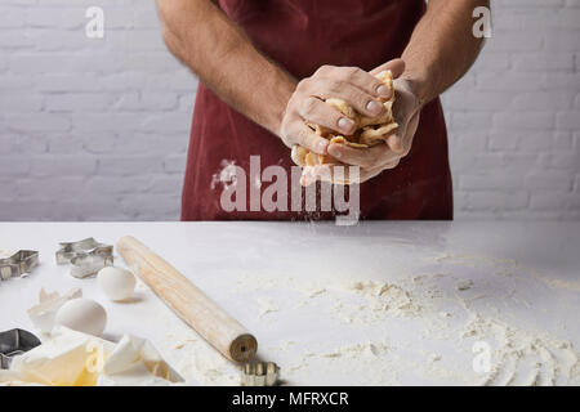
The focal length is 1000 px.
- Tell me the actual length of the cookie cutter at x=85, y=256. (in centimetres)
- 7.2 cm
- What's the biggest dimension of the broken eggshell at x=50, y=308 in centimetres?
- 6.5 cm
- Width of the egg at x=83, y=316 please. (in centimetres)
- 3.6 cm
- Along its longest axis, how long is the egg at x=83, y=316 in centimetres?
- 5.4 cm
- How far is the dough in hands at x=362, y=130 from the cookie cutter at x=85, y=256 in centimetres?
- 38.9 cm
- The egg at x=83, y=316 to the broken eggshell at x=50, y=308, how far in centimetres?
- 7.4 cm
